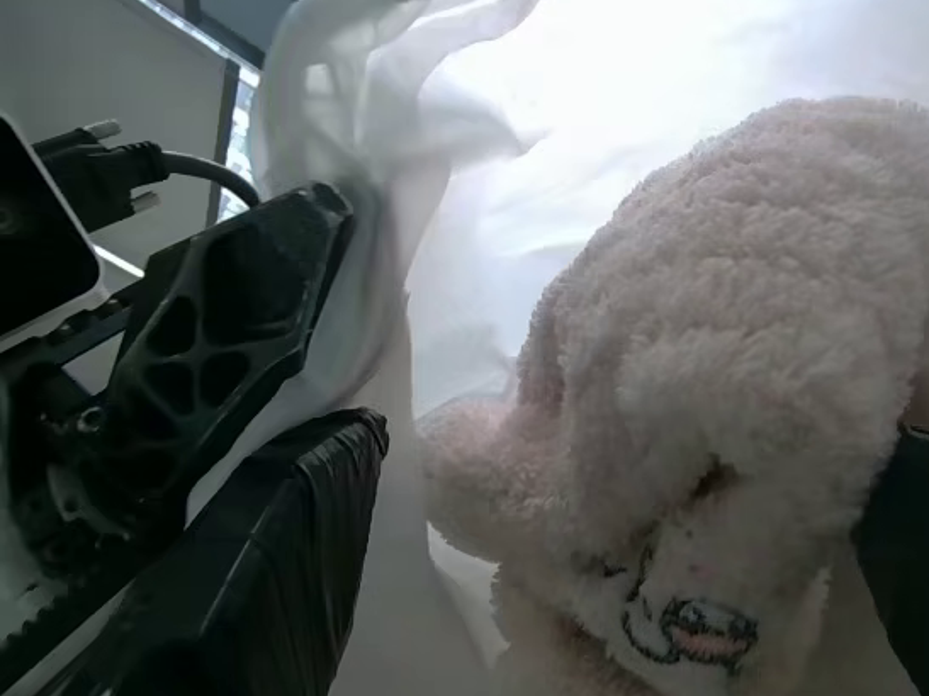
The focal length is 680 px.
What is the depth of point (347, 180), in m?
0.136
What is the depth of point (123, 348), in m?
0.108
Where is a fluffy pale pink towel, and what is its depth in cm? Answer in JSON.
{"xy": [748, 387], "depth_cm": 7.0}
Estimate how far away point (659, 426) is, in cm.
7.5
